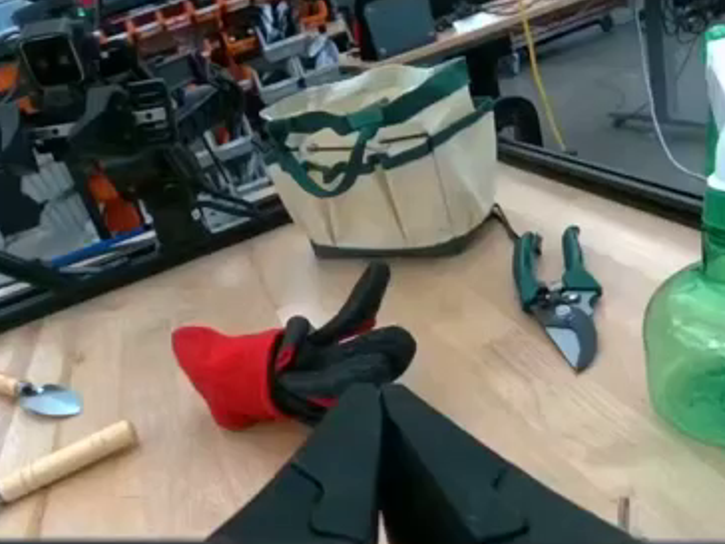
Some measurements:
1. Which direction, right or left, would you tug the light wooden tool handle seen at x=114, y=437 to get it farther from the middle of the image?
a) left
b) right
a)
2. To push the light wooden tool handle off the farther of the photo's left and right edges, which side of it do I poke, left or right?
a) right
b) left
b)
